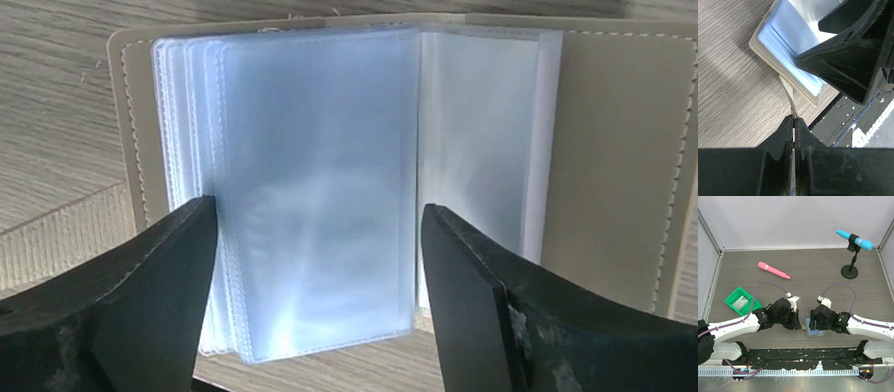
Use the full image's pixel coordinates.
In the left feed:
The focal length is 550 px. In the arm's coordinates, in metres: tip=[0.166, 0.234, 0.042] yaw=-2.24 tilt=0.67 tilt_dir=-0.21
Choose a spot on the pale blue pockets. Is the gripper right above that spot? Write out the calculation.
Pale blue pockets: at (317, 164)
Going straight down, the gripper lands at: (314, 215)
Error right in the picture ≈ 0.000 m
Error up in the picture ≈ 0.014 m
Picture right, in the arm's axes = (cos(yaw), sin(yaw)) = (cos(-2.24), sin(-2.24)) = (-0.620, -0.784)
Picture up, in the arm's axes = (-sin(yaw), cos(yaw)) = (0.784, -0.620)
Move = error right × picture right + error up × picture up = 0.000 × (-0.620, -0.784) + 0.014 × (0.784, -0.620) = (0.011, -0.009) m
Goal = tip + move = (0.166, 0.234) + (0.011, -0.009) = (0.177, 0.225) m
Length of the move = √(0.011² + (-0.009)²) = 0.014 m
Lined up (within 0.02 m)? 0.014 < 0.02, so yes
